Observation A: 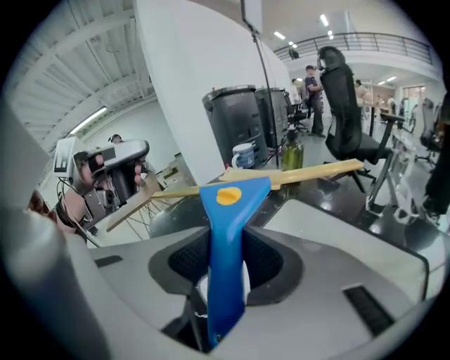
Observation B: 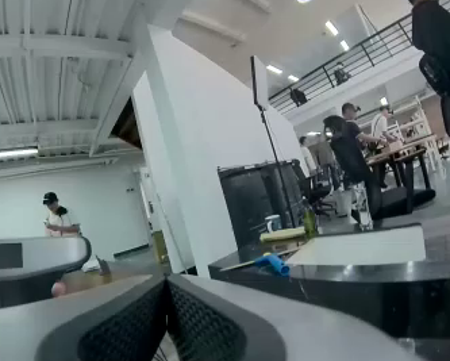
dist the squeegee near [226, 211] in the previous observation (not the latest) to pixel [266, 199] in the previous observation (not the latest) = 212 millimeters
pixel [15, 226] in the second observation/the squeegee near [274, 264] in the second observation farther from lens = pixel [15, 226] in the second observation
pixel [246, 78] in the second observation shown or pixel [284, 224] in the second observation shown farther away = pixel [246, 78] in the second observation shown
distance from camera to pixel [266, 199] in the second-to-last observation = 282 millimeters
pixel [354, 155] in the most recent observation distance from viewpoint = 1396 millimeters
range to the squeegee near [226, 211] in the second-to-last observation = 104 millimeters
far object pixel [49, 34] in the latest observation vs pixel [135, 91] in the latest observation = pixel [135, 91] in the latest observation
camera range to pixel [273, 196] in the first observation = 281 millimeters
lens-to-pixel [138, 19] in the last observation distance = 1500 millimeters
